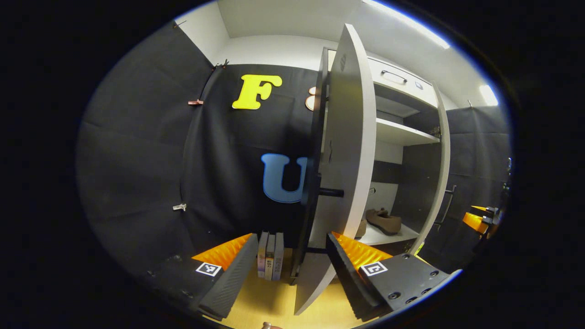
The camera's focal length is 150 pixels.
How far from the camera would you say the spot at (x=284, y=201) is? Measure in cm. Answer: 100.3 centimetres
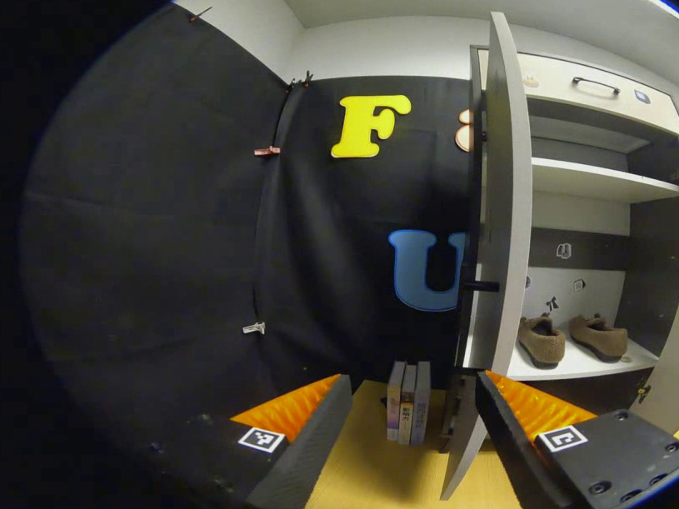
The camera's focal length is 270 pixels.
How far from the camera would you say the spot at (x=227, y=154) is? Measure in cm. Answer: 78.3 centimetres
